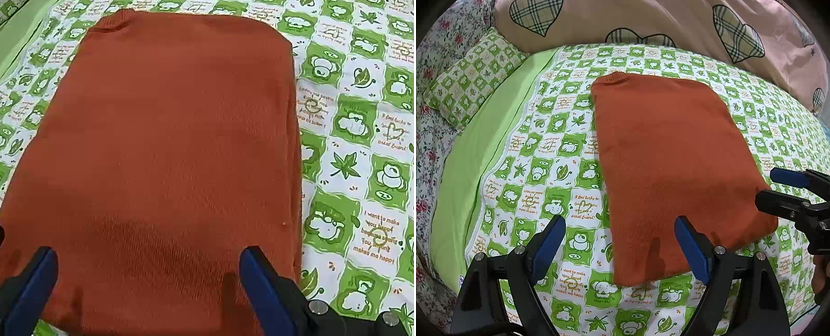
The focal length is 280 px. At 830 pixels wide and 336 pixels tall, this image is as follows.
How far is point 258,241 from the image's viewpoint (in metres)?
0.140

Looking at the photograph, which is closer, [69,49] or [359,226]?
[359,226]

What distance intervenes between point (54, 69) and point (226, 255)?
0.927ft

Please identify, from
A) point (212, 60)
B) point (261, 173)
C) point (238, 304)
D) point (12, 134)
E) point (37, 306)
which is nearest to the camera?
point (37, 306)

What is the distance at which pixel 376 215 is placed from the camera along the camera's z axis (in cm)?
16.1

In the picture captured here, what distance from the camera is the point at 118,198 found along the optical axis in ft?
0.519

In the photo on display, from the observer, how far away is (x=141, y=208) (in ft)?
0.502

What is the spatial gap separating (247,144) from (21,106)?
254 millimetres

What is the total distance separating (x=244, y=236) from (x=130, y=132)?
0.100 metres

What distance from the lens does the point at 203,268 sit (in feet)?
0.448

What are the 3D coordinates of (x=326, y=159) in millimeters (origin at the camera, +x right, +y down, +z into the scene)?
(88, -7, 191)

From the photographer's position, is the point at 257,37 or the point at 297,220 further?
the point at 257,37

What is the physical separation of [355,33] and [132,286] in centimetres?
27.6

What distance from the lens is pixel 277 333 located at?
7.9 cm

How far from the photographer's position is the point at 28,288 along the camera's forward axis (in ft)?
0.234

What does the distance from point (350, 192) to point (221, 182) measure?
94 millimetres

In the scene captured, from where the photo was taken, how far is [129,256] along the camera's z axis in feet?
0.472

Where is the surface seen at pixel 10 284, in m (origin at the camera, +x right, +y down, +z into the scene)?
(-0.062, 0.039, 0.069)

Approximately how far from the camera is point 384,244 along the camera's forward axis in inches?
5.86

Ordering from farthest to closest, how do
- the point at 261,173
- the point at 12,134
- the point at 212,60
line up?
the point at 12,134
the point at 212,60
the point at 261,173

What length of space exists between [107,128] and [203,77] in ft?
0.254

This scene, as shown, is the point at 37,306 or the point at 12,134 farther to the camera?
the point at 12,134

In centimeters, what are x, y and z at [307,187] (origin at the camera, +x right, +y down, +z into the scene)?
(7.0, 1.3, 18.5)
